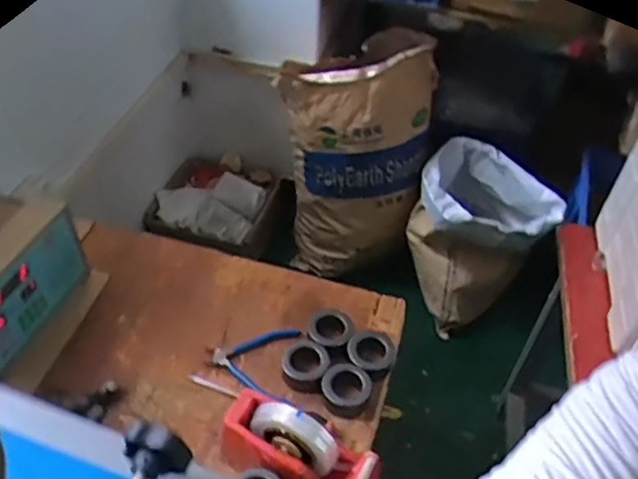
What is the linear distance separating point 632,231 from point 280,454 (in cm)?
55.4

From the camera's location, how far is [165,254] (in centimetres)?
104.0

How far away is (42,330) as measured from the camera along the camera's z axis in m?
0.93

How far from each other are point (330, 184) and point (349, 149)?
126 millimetres

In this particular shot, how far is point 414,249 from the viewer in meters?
1.70

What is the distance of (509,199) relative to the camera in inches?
67.87

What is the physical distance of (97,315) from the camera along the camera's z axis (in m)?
1.01

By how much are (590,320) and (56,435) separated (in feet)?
2.47

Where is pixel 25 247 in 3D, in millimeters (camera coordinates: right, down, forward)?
(-408, 11, 894)

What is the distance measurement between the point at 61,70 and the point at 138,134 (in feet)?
0.92

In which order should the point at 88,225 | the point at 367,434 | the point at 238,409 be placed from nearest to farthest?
the point at 238,409 < the point at 367,434 < the point at 88,225

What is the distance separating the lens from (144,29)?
172.6 centimetres

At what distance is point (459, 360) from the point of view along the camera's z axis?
1.73m

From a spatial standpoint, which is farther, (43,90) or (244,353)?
(43,90)

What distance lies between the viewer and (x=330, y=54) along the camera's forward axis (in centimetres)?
153.2

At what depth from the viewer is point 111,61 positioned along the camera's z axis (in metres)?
1.82

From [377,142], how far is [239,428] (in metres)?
0.92

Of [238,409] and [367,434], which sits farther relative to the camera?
[367,434]

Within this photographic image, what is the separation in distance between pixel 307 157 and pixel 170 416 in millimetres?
853

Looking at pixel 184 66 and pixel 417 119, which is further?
pixel 184 66

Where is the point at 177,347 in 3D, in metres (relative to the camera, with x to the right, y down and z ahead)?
(-0.206, 0.157, 0.937)

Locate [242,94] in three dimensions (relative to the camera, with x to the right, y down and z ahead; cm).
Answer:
(-20.8, -39.3, 174.3)

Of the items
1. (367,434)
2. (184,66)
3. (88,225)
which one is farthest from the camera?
(184,66)
